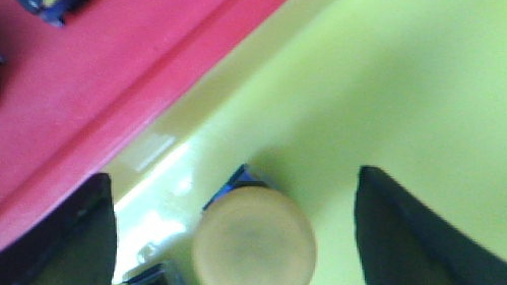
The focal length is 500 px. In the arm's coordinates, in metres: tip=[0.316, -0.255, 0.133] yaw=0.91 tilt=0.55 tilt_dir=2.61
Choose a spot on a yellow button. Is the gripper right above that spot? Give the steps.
Yellow button: at (253, 249)
Going straight down, the gripper lands at: (255, 198)
Gap right in the image ≈ -0.001 m
Gap up in the image ≈ -0.016 m
Image right, in the arm's axes = (cos(yaw), sin(yaw)) = (cos(0.91), sin(0.91)) = (0.614, 0.790)
Image up, in the arm's axes = (-sin(yaw), cos(yaw)) = (-0.790, 0.614)
Move = gap right × image right + gap up × image up = -0.001 × (0.614, 0.790) + (-0.016) × (-0.790, 0.614) = (0.012, -0.011) m
New position = tip + move = (0.316, -0.255) + (0.012, -0.011) = (0.328, -0.266) m
Distance to move = √(0.012² + (-0.011)²) = 0.016 m
Lined up (within 0.02 m)? 0.016 < 0.02, so yes
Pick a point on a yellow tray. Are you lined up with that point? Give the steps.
Yellow tray: at (419, 63)
Going straight down, the gripper lands at: (255, 198)
Gap right in the image ≈ 0.072 m
Gap up in the image ≈ 0.054 m
Image right, in the arm's axes = (cos(yaw), sin(yaw)) = (cos(0.91), sin(0.91)) = (0.614, 0.790)
Image up, in the arm's axes = (-sin(yaw), cos(yaw)) = (-0.790, 0.614)
Move = gap right × image right + gap up × image up = 0.072 × (0.614, 0.790) + 0.054 × (-0.790, 0.614) = (0.002, 0.090) m
New position = tip + move = (0.316, -0.255) + (0.002, 0.090) = (0.318, -0.165) m
Distance to move = √(0.002² + 0.090²) = 0.090 m
Lined up (within 0.02 m)? 0.090 ≥ 0.02, so no
